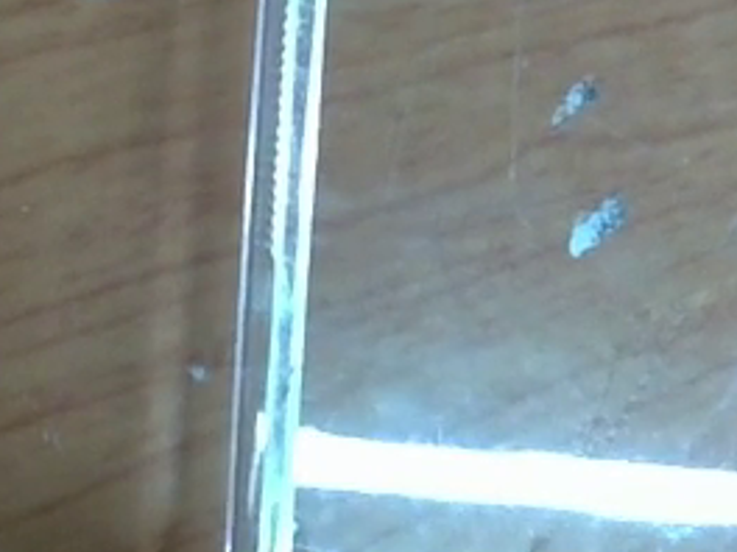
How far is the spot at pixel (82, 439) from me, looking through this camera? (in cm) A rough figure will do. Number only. 9
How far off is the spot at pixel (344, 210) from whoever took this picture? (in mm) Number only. 95
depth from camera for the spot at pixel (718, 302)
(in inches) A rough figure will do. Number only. 4
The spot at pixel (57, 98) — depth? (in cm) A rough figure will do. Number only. 8
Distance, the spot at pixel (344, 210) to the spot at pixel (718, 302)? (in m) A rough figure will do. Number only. 0.04
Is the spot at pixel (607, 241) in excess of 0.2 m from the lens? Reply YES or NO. NO.
